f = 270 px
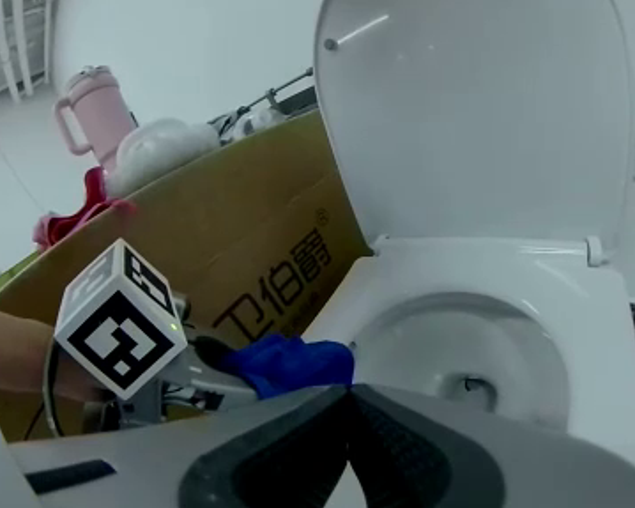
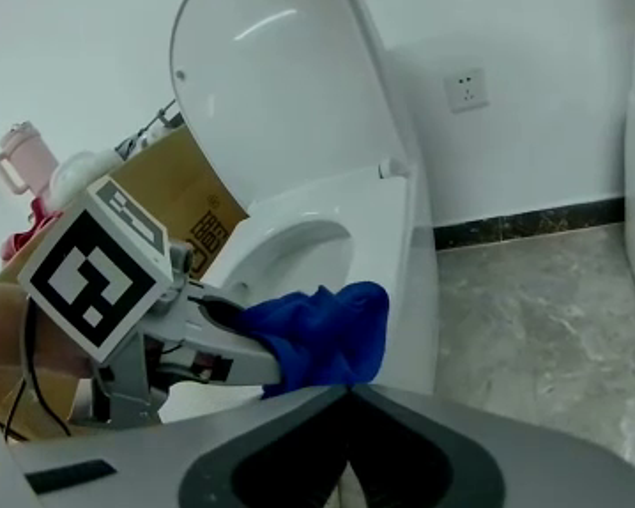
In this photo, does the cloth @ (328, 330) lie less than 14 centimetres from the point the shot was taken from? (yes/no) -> no
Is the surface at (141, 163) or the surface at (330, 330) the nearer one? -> the surface at (330, 330)
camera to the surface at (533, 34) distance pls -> about 34.3 centimetres
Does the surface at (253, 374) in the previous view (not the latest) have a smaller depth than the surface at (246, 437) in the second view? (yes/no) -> no
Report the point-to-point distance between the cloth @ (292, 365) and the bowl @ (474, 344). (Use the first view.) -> about 28.8 centimetres
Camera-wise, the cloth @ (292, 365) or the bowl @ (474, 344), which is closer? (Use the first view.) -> the cloth
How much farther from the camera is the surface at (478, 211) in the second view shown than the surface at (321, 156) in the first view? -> 16.6 centimetres
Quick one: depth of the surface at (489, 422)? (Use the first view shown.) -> about 6.3 centimetres
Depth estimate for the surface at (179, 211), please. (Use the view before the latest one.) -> about 31.8 centimetres
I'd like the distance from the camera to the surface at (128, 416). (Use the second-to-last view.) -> about 16.1 centimetres
